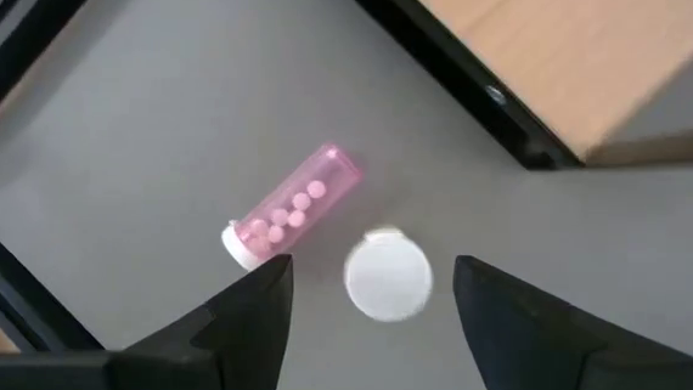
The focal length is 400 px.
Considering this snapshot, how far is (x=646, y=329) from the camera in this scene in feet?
0.564

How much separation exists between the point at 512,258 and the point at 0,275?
9.49 inches

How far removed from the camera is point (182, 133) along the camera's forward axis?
187 mm

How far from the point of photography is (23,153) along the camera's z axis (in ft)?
0.638

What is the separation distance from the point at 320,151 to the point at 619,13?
0.120 metres

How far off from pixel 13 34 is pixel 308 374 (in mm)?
210

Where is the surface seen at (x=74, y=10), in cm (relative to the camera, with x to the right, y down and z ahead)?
(-13.2, -8.9, 18.8)

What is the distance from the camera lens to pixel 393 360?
0.595 feet

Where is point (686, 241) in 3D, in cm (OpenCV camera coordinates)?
(14.6, 2.0, 17.0)

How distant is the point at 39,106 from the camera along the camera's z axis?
19.3 centimetres

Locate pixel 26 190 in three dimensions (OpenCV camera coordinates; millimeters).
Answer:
(-163, -2, 195)

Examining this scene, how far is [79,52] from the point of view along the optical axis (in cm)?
19.1

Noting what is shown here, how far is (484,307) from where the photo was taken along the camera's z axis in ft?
0.287

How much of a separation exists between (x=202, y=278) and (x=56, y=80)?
0.123m

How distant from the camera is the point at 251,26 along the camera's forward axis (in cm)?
18.3

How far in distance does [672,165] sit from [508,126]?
7.4cm

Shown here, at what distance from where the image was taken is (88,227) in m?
0.192

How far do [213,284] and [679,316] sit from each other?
0.686 ft

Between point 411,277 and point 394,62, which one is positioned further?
point 394,62

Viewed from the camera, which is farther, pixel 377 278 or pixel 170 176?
pixel 170 176
